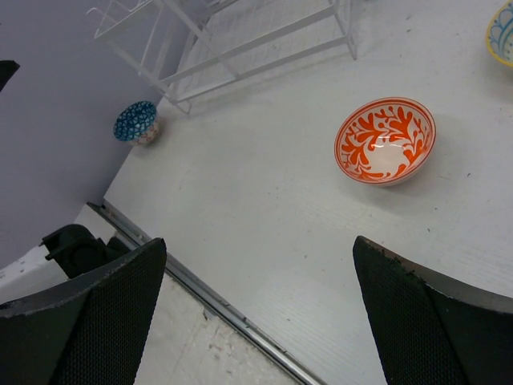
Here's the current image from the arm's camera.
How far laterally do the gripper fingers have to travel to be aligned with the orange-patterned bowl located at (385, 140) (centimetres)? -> 15.8 centimetres right.
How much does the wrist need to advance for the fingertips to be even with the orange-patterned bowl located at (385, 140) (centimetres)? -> 23.1 centimetres.
